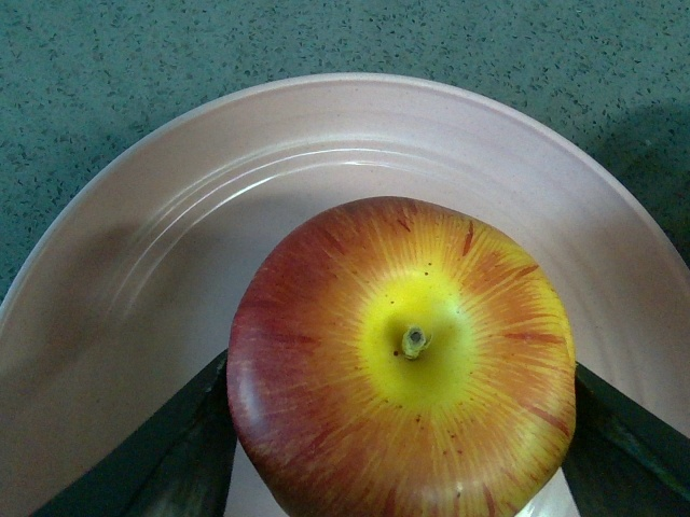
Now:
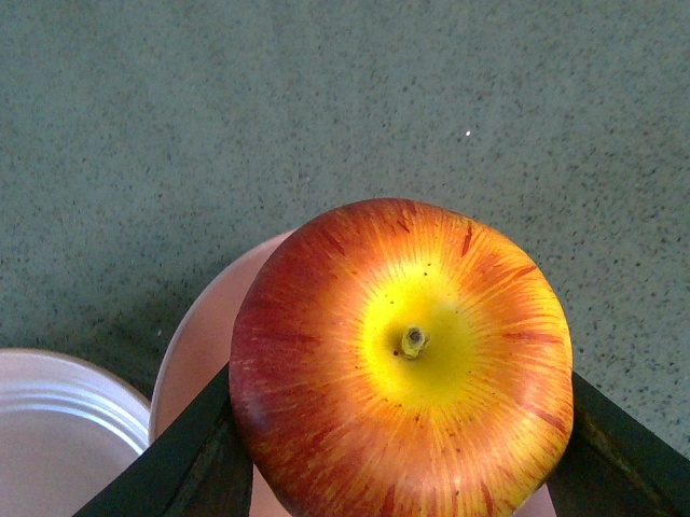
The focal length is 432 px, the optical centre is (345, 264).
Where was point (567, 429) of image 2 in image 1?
on the gripper
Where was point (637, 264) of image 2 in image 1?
out of view
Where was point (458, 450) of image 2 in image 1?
moved
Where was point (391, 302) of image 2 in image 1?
moved
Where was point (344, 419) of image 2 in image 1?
moved
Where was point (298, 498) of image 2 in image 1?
on the gripper
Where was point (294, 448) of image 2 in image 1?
moved
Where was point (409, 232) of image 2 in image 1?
moved
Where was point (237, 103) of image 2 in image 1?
out of view
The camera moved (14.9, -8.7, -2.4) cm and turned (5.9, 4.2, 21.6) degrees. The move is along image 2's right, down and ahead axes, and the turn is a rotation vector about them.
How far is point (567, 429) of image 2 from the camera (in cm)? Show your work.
Same point in image 1: it moves with the camera, so can't triangulate
Depth by eye ≈ 7.4 cm
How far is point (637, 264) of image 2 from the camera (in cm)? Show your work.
Same point in image 1: out of view, so can't triangulate
Depth by eye ≈ 21.9 cm
